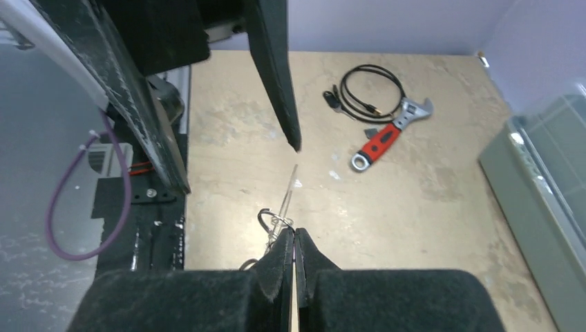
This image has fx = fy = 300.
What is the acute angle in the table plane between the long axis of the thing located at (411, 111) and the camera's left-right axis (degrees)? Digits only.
42
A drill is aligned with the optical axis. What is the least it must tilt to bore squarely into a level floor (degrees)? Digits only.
32
